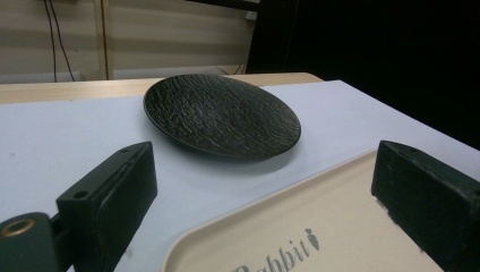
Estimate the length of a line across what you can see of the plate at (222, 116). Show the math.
Physical span ≈ 20.0 cm
Opposite edges: (144, 96), (299, 135)
Span in the image = √((299 - 144)² + (135 - 96)²) = 160 px
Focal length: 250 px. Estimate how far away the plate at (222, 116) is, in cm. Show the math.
Distance = focal length × physical span / span in the image = 250 × 20.0 / 160 = 31.2 cm
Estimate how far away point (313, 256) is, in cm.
19.7
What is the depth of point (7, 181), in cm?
19.3
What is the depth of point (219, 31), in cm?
165.7
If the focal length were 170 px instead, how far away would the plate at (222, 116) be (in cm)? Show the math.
Distance = focal length × physical span / span in the image = 170 × 20.0 / 160 = 21.2 cm
